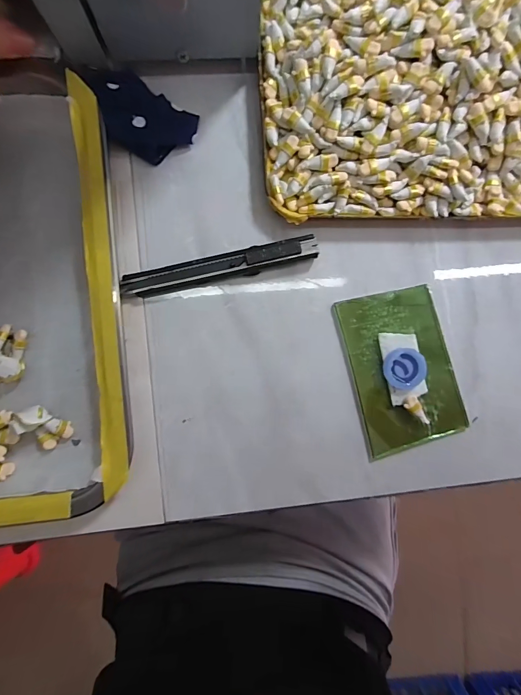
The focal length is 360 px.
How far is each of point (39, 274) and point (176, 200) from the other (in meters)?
0.099

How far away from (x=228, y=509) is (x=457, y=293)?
0.691 feet

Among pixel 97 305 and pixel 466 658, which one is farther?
pixel 466 658

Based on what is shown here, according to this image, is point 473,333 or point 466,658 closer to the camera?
point 473,333

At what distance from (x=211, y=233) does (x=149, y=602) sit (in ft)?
1.124

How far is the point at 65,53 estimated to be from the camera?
20.2 cm

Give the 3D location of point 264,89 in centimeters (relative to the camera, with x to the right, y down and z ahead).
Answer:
(0.3, -15.9, 21.6)

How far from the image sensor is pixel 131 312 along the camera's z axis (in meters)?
0.229

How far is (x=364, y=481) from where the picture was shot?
24.0 centimetres

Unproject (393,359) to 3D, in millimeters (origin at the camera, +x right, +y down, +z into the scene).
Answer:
(85, 8, 227)

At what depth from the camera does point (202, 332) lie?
233mm

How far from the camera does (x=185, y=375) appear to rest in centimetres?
23.3

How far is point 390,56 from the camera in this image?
19.9 centimetres

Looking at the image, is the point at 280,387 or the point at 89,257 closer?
the point at 89,257

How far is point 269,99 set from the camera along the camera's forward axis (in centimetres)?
21.7

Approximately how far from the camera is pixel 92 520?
23.2cm

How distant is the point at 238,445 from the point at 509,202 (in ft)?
0.780

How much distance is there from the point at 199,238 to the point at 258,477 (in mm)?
160

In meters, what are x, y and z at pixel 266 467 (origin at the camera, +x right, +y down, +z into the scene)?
(0.004, 0.078, 0.235)

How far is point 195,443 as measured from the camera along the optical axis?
0.234 meters

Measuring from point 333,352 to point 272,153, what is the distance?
0.438 ft
